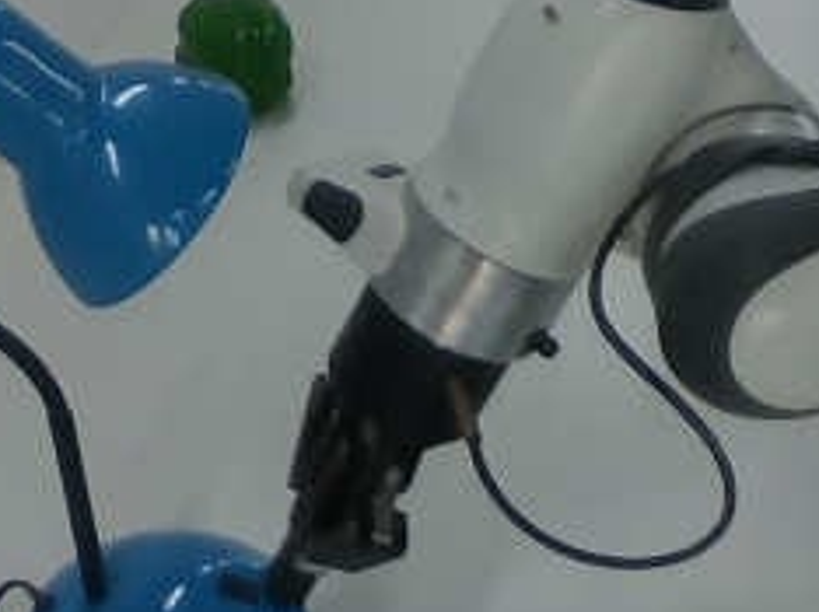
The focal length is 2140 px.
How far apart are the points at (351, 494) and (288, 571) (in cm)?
7.1
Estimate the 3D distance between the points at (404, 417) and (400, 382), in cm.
1.7
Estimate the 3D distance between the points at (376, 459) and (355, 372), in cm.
4.1
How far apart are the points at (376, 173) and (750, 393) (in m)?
0.20
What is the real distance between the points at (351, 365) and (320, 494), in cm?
7.2
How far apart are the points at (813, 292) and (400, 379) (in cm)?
19.5
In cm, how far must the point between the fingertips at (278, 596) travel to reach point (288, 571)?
2.7
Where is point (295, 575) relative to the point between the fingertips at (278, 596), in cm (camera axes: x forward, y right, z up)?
-2.5, 0.8, 1.2
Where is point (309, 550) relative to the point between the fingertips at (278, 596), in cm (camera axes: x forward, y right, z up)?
-5.4, 1.5, 2.6
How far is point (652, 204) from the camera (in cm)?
88.1
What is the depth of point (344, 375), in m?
0.94
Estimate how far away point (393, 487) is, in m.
0.95
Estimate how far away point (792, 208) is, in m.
0.81
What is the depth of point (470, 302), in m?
0.89
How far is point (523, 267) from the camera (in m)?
0.89
